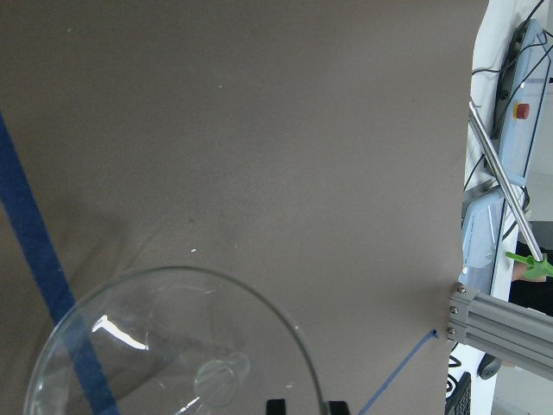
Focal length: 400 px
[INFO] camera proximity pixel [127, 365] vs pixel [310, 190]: pixel [127, 365]
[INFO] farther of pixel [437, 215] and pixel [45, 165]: pixel [437, 215]
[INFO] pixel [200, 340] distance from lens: 215mm
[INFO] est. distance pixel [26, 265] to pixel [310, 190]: 161mm
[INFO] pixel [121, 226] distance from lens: 171mm
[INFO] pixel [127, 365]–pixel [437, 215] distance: 329mm
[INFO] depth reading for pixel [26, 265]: 147mm
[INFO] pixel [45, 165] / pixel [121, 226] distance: 39mm
